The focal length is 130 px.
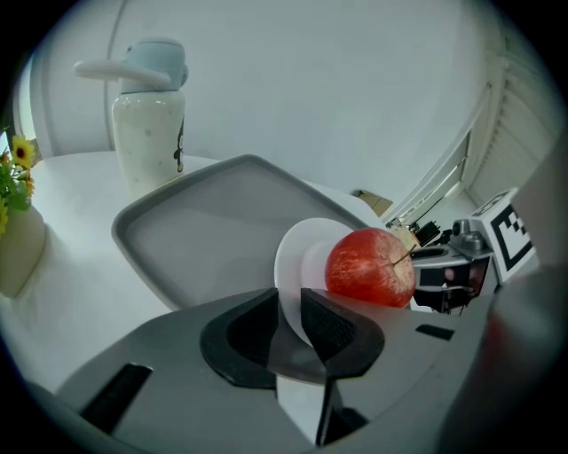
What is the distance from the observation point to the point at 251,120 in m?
0.302

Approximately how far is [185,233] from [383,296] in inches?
7.22

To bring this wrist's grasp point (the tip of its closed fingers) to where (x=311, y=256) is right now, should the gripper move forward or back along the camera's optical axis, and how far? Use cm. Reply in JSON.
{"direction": "forward", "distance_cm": 2.6}

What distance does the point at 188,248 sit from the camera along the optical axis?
0.355 feet

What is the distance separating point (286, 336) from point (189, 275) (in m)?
0.099

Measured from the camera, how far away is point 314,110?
1.053 ft

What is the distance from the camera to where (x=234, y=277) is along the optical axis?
113 millimetres

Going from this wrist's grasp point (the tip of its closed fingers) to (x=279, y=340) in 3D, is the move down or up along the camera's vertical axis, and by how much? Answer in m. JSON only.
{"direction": "down", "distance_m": 0.048}

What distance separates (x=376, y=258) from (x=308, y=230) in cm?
7.5

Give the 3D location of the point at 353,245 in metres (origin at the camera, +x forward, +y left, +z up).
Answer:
(0.105, -0.057, -0.017)

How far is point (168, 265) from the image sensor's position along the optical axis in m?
0.091

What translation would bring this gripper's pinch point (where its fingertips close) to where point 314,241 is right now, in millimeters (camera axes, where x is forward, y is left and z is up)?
(35, -24, 35)

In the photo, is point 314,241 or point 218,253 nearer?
point 218,253

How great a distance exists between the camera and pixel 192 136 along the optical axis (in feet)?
0.915

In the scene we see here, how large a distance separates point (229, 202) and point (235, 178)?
0.056 metres

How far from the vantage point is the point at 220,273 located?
0.109 m

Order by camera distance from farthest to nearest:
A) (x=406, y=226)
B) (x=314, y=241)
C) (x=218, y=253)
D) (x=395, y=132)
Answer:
1. (x=406, y=226)
2. (x=395, y=132)
3. (x=314, y=241)
4. (x=218, y=253)

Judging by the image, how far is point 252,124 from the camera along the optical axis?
31.2 cm

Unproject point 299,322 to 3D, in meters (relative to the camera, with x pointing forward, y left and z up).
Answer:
(0.101, -0.012, -0.085)

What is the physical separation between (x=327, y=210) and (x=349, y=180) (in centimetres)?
48.1

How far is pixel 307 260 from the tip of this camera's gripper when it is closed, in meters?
0.033

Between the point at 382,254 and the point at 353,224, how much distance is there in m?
0.163

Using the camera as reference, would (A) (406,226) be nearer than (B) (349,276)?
No

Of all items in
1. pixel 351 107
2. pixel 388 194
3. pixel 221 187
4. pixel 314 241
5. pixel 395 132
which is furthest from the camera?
pixel 388 194

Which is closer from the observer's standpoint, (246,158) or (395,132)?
(246,158)

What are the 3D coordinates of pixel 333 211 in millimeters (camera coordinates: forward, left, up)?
(247, -91, 26)

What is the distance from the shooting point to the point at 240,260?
0.125 m
